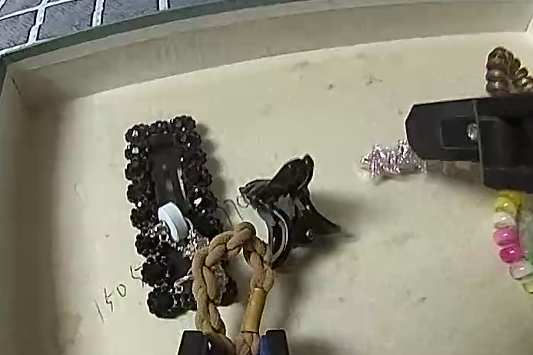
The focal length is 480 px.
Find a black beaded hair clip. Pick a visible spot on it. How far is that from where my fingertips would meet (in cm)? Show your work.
Where the fingertips would meet: at (235, 347), depth ≈ 13.1 cm
Black beaded hair clip: at (173, 202), depth ≈ 15.2 cm
Ahead = object depth - fingertip depth = 15.2 - 13.1 = 2.1 cm
Right of the fingertips ≈ -2.0 cm
Down from the fingertips ≈ -4.2 cm
Total distance = √(ahead² + right² + down²) = √(2.1² + (-2.0)² + (-4.2)²) = 5.1 cm
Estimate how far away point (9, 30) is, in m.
0.251
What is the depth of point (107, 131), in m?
0.190
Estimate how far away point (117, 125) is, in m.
0.191
